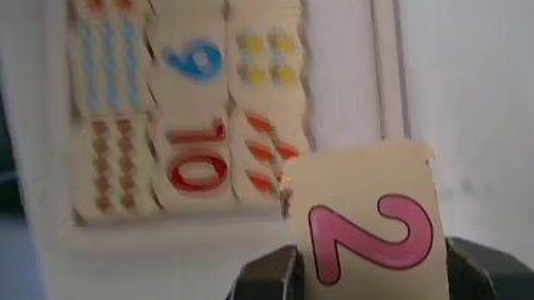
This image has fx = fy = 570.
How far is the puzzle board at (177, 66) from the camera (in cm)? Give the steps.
Physical size ≈ 12.7 cm
Edge pixels: (50, 66), (399, 66)
Size in pixels = 399 - 50 = 349 px
Depth = focal length × physical size / size in pixels = 570 × 12.7 / 349 = 20.7 cm
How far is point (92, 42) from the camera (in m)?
0.20
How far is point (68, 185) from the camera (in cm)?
19.6
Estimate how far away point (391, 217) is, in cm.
9.8
